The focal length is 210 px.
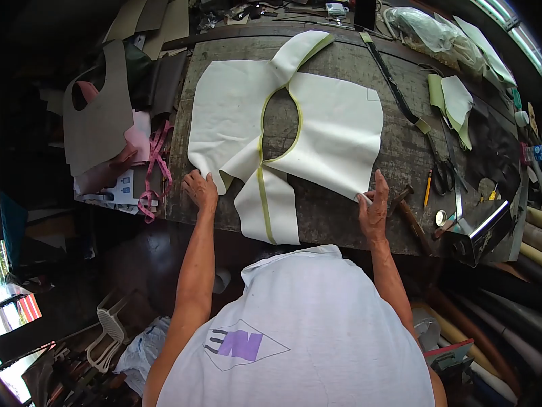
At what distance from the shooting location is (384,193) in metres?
0.428

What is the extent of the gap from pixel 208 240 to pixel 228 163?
19.8 cm

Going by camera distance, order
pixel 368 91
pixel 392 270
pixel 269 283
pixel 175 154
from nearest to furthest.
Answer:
pixel 269 283 → pixel 392 270 → pixel 368 91 → pixel 175 154

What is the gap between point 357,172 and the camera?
0.537 meters

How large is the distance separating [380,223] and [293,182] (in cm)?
25.8

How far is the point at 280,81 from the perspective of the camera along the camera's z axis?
1.776 ft

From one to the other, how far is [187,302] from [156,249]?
4.950ft

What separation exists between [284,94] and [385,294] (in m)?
0.584

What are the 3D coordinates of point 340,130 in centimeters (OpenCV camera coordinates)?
(19.1, -20.2, 53.0)

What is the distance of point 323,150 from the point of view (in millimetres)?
531

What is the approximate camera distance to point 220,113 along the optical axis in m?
0.573

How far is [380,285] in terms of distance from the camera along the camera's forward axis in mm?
399

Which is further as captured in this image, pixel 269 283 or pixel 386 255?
pixel 386 255

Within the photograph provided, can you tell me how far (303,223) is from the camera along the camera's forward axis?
0.577 metres

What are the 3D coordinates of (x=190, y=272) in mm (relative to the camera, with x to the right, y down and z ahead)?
(-164, 138, 382)

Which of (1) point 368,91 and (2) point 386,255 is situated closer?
(2) point 386,255

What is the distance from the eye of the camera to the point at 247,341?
0.206m

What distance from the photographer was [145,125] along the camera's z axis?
23.58 inches

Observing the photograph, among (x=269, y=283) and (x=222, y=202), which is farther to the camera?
(x=222, y=202)

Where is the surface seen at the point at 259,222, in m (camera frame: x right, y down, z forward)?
(-0.031, 0.053, 0.579)

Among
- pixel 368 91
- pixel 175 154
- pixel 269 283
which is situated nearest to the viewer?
pixel 269 283

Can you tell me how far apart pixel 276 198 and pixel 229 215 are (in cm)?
15.0

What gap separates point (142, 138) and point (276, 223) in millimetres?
548
